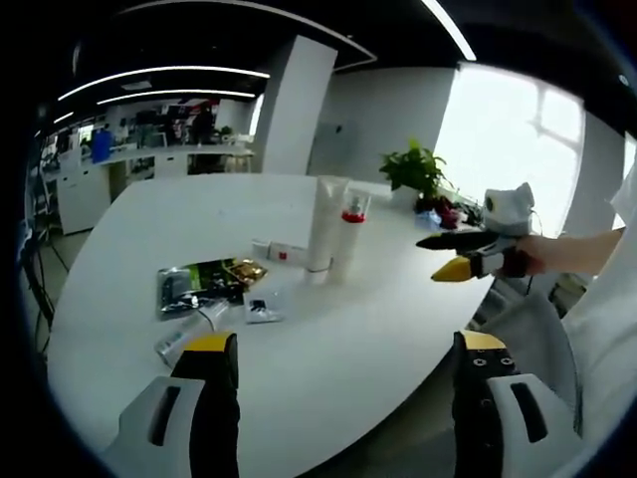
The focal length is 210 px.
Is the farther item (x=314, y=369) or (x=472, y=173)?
(x=472, y=173)

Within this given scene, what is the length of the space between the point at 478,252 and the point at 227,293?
13.85 inches

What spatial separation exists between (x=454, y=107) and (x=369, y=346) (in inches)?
105.98

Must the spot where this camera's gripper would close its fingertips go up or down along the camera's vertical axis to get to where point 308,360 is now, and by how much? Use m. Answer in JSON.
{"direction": "down", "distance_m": 0.090}

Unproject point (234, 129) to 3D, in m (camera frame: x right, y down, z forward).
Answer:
(-2.750, -3.019, 4.405)

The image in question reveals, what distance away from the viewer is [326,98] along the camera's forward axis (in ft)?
10.254

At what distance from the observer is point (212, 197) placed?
62.3cm

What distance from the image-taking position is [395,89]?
2244 mm

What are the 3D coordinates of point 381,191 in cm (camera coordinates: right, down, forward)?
(29.4, -37.4, 141.7)

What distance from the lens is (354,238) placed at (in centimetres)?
35.5

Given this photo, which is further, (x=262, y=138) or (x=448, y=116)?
(x=262, y=138)

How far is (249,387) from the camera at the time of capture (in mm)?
173

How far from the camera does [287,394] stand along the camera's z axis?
180 mm

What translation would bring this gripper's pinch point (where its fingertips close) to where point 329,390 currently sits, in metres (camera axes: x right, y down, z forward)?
(-0.008, 0.113, 0.072)

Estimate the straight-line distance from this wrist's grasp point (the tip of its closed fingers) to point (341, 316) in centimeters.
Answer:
19.8

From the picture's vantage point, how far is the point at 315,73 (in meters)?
2.122

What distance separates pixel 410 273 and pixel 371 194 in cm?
83.8

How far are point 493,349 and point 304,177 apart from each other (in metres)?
1.268

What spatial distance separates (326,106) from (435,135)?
2096 millimetres

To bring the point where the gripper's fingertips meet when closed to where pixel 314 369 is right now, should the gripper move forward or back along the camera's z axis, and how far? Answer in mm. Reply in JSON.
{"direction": "forward", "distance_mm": 93}

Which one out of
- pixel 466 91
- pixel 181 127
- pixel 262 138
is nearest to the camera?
pixel 466 91

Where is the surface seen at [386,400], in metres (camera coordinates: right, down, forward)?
(0.055, 0.182, 0.193)

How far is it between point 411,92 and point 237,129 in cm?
443.6

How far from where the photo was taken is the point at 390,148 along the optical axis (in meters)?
2.516

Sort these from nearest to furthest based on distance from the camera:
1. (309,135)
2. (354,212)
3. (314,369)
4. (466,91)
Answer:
(314,369) < (354,212) < (466,91) < (309,135)

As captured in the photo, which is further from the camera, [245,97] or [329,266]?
[245,97]

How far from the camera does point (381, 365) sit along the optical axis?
24.1 cm
